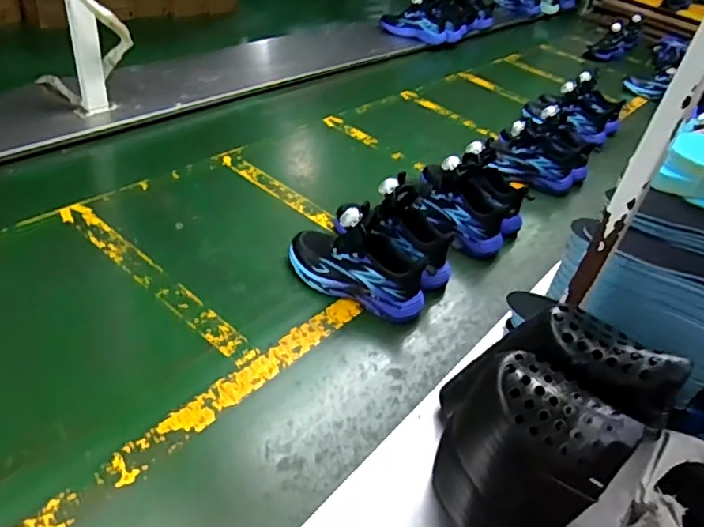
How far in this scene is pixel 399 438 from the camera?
61.7 centimetres

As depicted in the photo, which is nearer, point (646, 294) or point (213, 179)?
point (646, 294)

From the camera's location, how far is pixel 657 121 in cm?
44.6

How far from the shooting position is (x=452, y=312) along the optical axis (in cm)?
82.2

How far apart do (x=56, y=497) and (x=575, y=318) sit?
1.652 feet

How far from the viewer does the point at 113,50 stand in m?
1.048

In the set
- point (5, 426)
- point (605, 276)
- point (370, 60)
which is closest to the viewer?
point (5, 426)

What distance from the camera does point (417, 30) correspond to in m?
1.697

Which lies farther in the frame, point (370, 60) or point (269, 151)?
point (370, 60)

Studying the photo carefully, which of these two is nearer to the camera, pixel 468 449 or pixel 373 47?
pixel 468 449

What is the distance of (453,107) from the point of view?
145.8 centimetres

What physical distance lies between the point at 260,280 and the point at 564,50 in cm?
173.7

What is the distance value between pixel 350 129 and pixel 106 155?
494mm

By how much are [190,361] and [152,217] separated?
0.987 ft

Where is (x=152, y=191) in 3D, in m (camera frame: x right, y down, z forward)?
(-0.333, -0.120, 0.934)

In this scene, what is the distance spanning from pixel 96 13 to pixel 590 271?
2.883 feet

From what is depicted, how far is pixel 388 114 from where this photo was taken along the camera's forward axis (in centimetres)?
128.9

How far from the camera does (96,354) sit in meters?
0.671

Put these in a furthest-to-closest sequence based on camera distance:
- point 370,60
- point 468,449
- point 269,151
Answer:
point 370,60 → point 269,151 → point 468,449

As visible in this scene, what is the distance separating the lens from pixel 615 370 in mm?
446

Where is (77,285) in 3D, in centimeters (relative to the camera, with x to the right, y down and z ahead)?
(-36.2, 2.9, 74.4)

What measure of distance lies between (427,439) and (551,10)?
2.207 meters

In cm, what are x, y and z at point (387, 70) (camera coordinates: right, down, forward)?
(10.4, -56.3, 162.2)
